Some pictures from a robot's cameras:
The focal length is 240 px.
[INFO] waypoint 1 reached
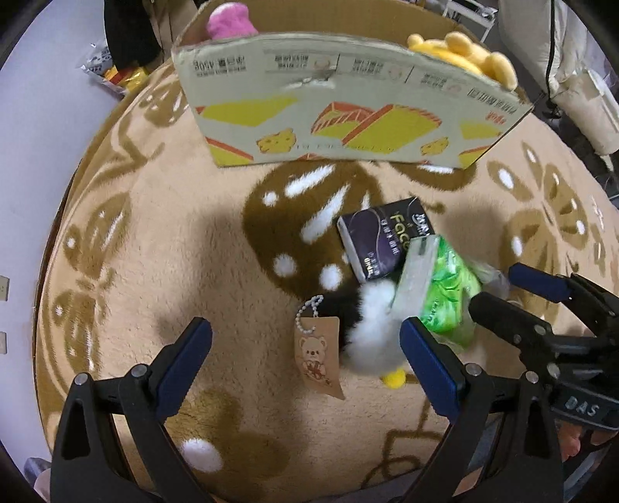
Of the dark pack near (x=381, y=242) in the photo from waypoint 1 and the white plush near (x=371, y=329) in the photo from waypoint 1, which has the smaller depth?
the white plush
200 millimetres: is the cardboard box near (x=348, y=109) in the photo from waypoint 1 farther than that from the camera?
no
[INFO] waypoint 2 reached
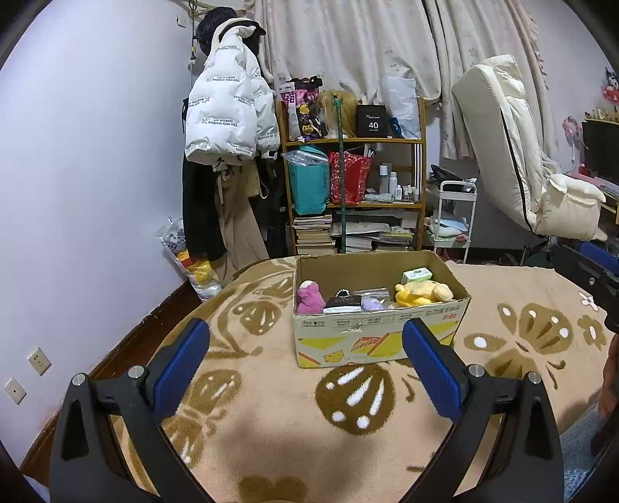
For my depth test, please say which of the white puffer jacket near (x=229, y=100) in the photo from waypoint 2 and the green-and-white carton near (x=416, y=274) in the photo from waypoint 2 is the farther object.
the white puffer jacket
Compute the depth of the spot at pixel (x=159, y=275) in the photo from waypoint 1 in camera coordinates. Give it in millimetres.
about 156 millimetres
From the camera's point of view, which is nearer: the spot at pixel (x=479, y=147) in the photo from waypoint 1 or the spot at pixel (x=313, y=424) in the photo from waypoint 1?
the spot at pixel (x=313, y=424) in the photo from waypoint 1
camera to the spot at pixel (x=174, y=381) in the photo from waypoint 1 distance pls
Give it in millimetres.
about 67 millimetres
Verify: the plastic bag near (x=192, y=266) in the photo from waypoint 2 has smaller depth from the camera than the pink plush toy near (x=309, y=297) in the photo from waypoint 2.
no
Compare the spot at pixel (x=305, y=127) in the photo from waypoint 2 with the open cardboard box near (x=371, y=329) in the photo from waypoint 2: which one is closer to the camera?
the open cardboard box near (x=371, y=329) in the photo from waypoint 2
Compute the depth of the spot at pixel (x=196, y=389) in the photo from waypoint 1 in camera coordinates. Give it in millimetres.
about 136 millimetres
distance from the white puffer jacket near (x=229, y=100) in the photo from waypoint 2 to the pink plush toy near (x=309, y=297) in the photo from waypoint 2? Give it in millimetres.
about 810 millimetres
